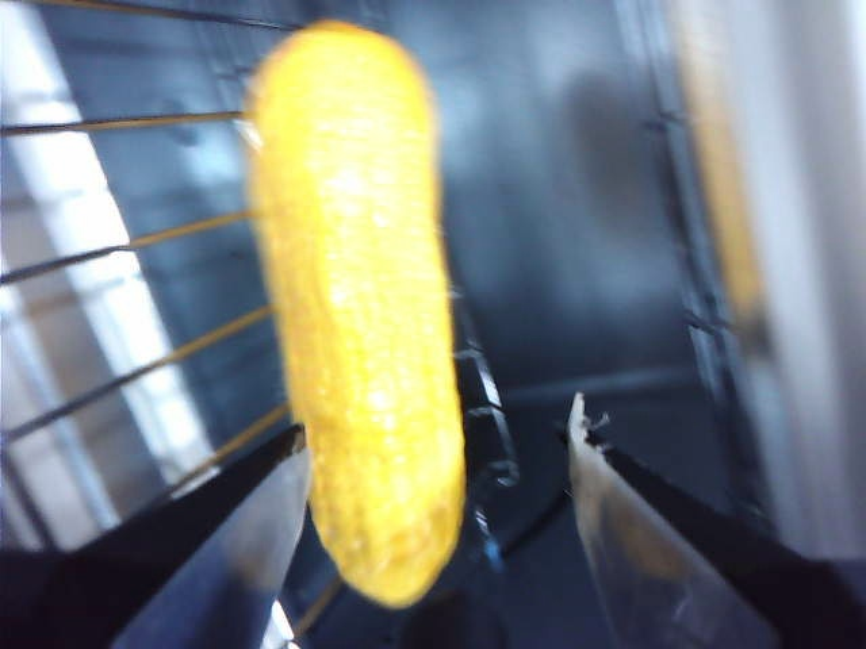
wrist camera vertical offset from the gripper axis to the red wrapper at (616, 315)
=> This photo doesn't show any red wrapper.
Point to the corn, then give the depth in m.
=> (359, 311), 0.122 meters
